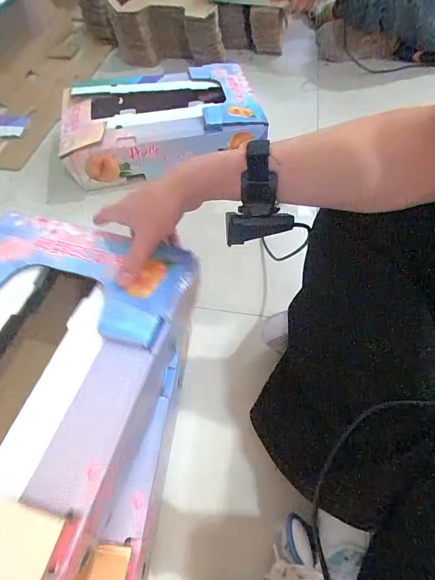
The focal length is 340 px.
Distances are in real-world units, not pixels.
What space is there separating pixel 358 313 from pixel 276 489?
0.245 m

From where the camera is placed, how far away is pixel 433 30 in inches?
37.80

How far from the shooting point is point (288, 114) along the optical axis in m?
1.143

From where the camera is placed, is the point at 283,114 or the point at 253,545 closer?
the point at 253,545

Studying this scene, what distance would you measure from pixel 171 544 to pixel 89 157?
0.634 meters

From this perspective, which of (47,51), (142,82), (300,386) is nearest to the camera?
(300,386)

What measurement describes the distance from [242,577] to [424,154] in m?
0.475

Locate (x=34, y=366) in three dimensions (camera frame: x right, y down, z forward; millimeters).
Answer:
(-235, 98, 433)

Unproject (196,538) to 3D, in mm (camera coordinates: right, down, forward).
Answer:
(-25, 298, 406)

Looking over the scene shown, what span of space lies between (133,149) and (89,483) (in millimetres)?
575

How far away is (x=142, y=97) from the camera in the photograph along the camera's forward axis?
73.6 cm

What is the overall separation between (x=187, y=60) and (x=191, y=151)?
0.448 m

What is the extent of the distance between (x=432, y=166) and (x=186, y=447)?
425mm

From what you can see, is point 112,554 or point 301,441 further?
point 301,441

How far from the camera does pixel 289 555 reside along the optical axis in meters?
0.347

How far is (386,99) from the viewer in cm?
100.1

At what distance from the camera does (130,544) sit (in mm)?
324

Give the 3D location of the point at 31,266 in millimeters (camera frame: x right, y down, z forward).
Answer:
(-206, -26, 375)

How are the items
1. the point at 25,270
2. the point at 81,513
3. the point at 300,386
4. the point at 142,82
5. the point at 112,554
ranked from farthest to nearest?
1. the point at 142,82
2. the point at 300,386
3. the point at 25,270
4. the point at 112,554
5. the point at 81,513

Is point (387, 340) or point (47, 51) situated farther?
point (47, 51)

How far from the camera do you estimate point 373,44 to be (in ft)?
3.229

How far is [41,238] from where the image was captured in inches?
15.65

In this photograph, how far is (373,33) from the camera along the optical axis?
959 millimetres
